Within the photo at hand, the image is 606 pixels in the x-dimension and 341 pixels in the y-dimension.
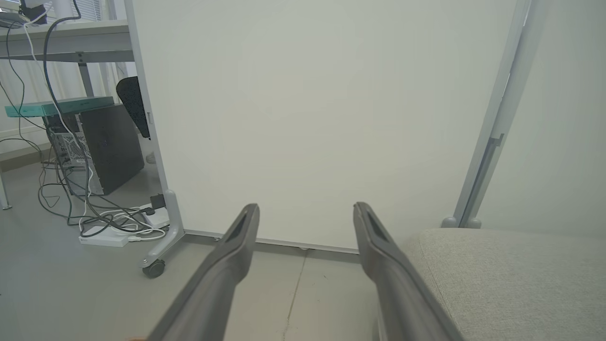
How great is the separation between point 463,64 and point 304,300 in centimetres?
77.3

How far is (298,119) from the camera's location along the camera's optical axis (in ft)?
2.212

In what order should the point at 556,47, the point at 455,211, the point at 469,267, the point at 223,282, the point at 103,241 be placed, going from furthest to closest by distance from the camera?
the point at 103,241 > the point at 455,211 > the point at 556,47 > the point at 469,267 > the point at 223,282

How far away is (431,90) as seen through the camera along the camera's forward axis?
1.988 feet

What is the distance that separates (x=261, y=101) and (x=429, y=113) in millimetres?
464

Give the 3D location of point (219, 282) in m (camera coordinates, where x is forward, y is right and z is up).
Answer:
(0.069, -0.024, -0.034)

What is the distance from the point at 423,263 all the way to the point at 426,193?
0.376m

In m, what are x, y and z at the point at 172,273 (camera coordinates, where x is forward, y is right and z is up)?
(0.776, -0.428, -0.351)

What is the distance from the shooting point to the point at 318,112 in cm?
66.0

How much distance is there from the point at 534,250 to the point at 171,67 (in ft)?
2.999

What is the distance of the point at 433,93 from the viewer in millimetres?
609

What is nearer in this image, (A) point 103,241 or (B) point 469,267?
(B) point 469,267

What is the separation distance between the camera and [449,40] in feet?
1.839

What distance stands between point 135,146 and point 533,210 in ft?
7.038

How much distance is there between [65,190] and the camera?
46.53 inches

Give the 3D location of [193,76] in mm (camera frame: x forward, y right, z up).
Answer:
(663, -303, 263)

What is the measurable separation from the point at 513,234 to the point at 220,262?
1.914 feet

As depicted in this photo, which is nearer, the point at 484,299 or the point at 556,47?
the point at 484,299

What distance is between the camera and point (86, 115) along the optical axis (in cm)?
115.3

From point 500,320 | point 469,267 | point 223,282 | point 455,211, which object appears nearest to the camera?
point 223,282

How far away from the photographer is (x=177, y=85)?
68.0 cm

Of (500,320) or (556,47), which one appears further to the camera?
(556,47)

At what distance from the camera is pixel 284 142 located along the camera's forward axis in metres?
0.705
